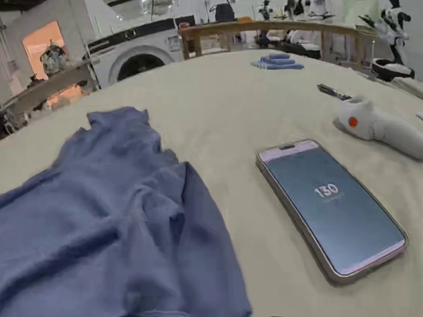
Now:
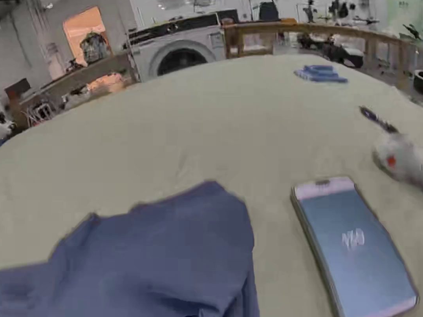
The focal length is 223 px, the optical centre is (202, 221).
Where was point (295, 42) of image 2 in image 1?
[252, 44]
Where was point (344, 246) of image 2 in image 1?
[319, 200]
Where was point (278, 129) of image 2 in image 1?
[238, 110]
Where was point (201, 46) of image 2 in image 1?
[159, 50]
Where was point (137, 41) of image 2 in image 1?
[96, 50]
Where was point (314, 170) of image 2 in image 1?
[278, 140]
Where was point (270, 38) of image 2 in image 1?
[228, 40]
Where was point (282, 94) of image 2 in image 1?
[240, 82]
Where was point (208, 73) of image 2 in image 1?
[167, 72]
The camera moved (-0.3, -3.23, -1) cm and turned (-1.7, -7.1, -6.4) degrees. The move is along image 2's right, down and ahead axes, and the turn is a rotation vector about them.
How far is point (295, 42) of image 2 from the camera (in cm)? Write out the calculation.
Match in image 1: (252, 44)
Lens distortion: too large to triangulate
Depth by eye ≈ 488.5 cm
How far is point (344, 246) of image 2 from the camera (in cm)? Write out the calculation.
Match in image 1: (319, 200)
Lens distortion: too large to triangulate
Depth by eye ≈ 16.2 cm
